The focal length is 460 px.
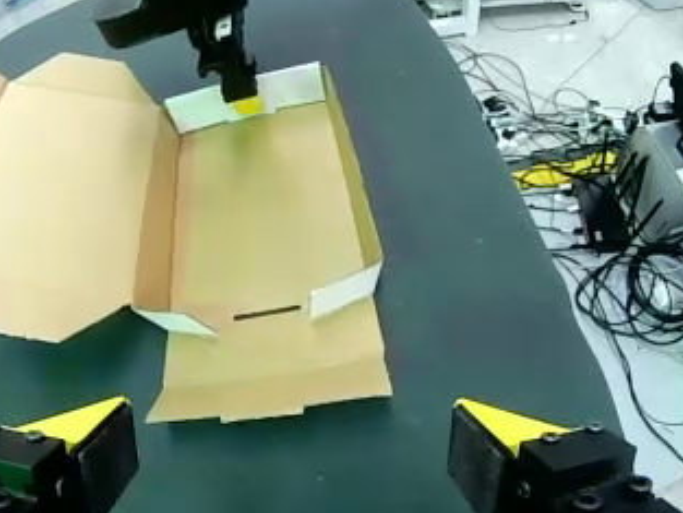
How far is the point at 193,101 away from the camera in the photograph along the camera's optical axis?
0.354m

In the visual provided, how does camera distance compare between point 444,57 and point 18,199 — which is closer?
point 18,199

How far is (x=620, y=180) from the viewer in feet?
3.392

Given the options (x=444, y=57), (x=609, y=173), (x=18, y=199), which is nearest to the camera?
(x=18, y=199)

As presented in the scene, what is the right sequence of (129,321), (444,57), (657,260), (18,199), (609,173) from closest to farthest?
(18,199)
(129,321)
(444,57)
(657,260)
(609,173)

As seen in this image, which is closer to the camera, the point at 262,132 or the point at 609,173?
the point at 262,132

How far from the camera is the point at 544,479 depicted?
2.93 inches

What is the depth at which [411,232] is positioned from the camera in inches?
12.31

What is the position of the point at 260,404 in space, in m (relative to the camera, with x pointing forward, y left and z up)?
(0.245, 0.044, -0.083)

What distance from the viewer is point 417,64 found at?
40.2 centimetres

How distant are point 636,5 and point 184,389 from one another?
2.562 metres

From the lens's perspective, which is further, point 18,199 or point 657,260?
point 657,260

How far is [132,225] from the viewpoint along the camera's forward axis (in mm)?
281

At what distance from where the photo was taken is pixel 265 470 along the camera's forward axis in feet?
0.795

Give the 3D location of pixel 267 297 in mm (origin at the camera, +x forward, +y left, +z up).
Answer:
(296, 48, -27)

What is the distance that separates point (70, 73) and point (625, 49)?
203.5cm

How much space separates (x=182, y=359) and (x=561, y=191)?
108.6cm

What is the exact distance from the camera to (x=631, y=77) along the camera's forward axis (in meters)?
1.457

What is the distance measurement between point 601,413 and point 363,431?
14.7 cm

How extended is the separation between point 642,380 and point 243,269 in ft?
3.098

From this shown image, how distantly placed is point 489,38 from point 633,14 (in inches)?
36.35

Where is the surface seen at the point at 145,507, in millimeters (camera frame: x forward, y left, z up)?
(232, 115, -155)

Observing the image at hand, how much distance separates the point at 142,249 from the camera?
0.923ft
